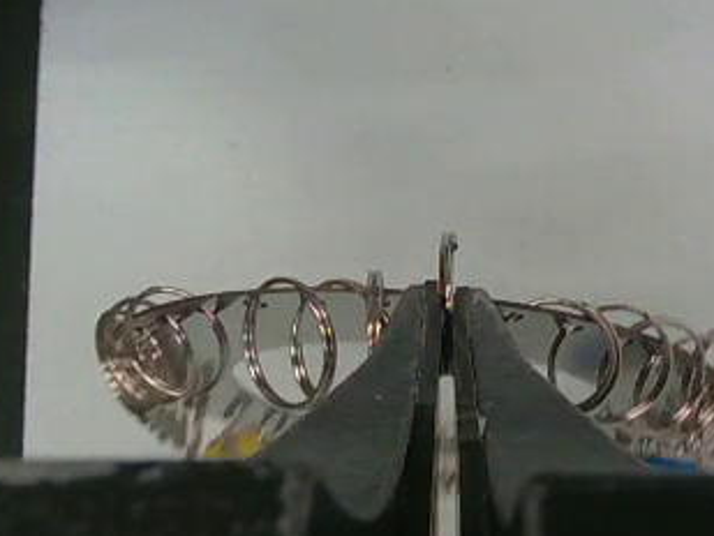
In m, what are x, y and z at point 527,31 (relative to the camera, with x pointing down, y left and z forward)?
(-0.137, -0.099, 0.508)

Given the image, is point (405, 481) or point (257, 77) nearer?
point (405, 481)

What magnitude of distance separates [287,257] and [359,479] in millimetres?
365

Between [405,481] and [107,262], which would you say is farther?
[107,262]

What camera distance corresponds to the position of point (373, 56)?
19.52 inches

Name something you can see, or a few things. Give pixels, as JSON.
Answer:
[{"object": "keyring", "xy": [285, 343]}]

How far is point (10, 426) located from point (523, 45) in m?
0.323

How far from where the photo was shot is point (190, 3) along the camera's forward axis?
51.2 centimetres

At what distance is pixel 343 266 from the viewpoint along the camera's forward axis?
43.7cm

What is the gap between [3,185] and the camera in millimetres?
461

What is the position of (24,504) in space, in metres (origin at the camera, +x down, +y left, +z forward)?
(0.009, 0.012, 0.036)

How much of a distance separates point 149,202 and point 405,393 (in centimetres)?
37.2

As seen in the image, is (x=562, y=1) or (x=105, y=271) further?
(x=562, y=1)

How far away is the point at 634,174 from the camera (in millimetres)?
464

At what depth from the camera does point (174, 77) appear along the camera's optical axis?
19.22 inches

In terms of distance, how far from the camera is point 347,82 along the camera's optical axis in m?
0.488

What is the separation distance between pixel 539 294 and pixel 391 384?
1.117ft

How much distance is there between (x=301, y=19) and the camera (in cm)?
50.7
